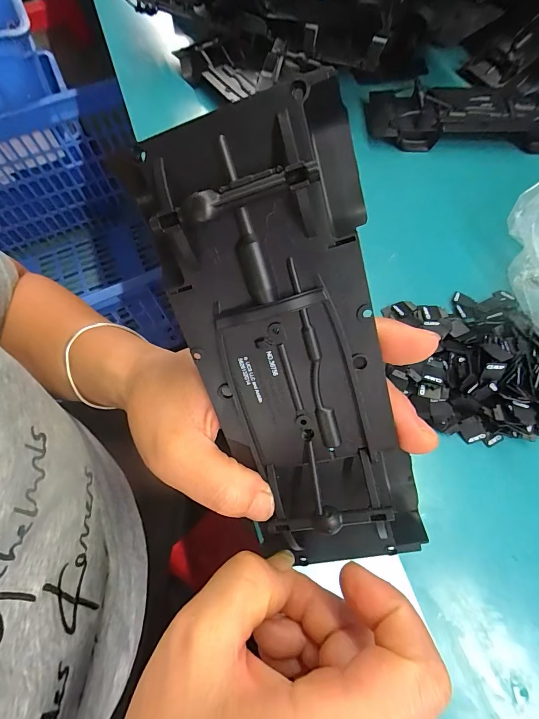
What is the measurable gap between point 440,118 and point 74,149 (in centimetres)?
97.7

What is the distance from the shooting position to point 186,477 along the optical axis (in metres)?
0.14

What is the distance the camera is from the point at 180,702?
10.9 centimetres

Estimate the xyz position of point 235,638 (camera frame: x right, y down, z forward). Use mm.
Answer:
(-12, 97, 121)

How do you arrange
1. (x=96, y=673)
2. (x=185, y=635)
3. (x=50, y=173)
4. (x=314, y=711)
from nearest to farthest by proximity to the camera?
(x=314, y=711) < (x=185, y=635) < (x=96, y=673) < (x=50, y=173)

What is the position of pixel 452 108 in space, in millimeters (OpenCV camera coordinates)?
(184, -252, 353)

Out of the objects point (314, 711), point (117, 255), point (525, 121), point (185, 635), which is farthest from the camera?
point (117, 255)

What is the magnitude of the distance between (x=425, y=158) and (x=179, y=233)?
354 mm

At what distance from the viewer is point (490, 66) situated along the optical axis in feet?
1.26

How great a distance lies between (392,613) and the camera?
0.380ft

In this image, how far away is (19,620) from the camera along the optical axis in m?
0.17

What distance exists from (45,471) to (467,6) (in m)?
0.54

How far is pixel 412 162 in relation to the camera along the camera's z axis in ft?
1.19

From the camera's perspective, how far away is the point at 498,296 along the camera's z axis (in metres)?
0.28

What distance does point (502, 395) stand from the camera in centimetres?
23.6

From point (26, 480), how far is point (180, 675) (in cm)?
12.1

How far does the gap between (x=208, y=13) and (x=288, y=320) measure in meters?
0.47

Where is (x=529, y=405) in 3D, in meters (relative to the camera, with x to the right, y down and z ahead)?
(0.173, 0.030, 0.233)

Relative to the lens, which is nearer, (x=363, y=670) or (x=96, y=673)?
(x=363, y=670)

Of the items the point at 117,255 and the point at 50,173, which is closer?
the point at 50,173

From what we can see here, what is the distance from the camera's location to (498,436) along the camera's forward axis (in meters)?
0.24

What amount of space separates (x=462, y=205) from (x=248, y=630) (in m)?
0.39

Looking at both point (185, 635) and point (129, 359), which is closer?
point (185, 635)
